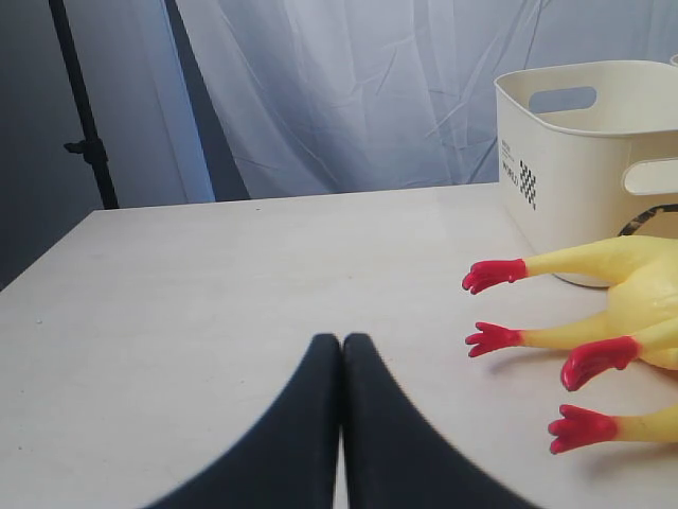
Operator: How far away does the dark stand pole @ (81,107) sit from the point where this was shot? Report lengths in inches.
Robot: ~30.1 inches
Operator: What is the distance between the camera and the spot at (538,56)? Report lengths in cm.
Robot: ~74.1 centimeters
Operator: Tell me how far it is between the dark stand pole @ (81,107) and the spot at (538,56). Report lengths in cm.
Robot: ~65.9 centimeters
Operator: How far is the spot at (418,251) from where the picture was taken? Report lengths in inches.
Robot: ~21.3 inches
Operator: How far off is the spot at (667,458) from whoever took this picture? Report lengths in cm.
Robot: ~30.4 centimeters
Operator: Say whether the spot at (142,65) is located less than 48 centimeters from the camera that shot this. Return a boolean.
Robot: false
